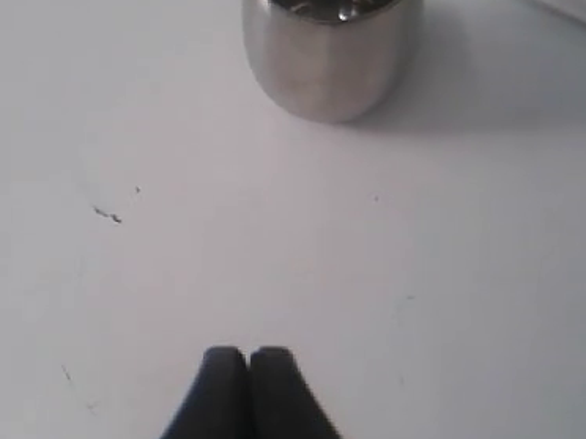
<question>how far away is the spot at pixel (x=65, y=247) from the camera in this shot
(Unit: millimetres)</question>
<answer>325 mm or so.</answer>
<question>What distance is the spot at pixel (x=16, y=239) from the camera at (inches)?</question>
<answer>Somewhere near 12.9 in.</answer>
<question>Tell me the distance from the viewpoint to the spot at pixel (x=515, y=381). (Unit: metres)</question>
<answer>0.302 m or so.</answer>
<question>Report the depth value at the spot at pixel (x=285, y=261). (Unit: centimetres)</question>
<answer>It's roughly 32.4 cm from the lens.</answer>
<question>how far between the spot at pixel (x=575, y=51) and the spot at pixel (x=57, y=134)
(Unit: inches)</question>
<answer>I'd say 9.7 in.</answer>
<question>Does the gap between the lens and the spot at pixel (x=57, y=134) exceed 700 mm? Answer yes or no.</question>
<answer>no</answer>
